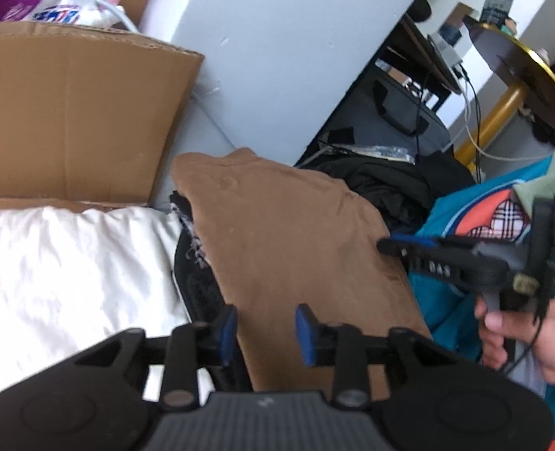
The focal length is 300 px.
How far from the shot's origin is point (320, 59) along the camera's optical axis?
0.997ft

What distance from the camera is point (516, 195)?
11.31 inches

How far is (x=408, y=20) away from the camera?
390mm

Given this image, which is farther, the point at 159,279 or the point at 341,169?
the point at 341,169

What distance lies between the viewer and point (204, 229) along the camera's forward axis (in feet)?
0.75

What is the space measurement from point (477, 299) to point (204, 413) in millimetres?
289

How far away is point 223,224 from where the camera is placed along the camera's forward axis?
24.3 cm

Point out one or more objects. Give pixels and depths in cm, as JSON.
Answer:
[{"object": "folded brown garment", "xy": [293, 248], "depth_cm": 26.9}, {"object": "white cloth", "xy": [53, 275], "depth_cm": 22.9}]

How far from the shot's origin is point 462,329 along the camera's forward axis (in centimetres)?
32.6

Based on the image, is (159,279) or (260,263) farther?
(159,279)

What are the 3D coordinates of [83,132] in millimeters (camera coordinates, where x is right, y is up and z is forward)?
(-194, 97, 241)

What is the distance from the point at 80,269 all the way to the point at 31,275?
0.06 m

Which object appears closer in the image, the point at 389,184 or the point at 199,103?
the point at 199,103

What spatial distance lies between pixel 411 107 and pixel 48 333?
79.3 cm

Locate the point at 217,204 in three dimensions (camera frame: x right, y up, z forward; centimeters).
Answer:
(-5.2, 1.9, 25.4)

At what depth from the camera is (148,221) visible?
32.1 cm

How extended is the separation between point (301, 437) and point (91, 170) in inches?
13.29

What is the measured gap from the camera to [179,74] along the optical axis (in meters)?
0.23
